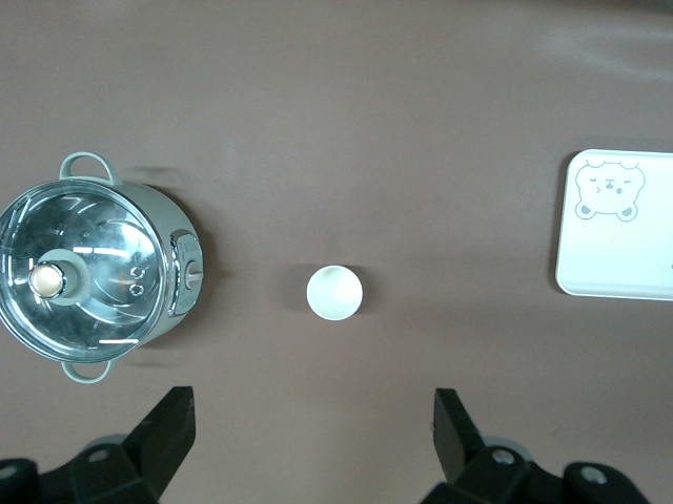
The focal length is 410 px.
grip width for the white cup - 7.5 cm
the white cup distance from lens - 57.0 cm
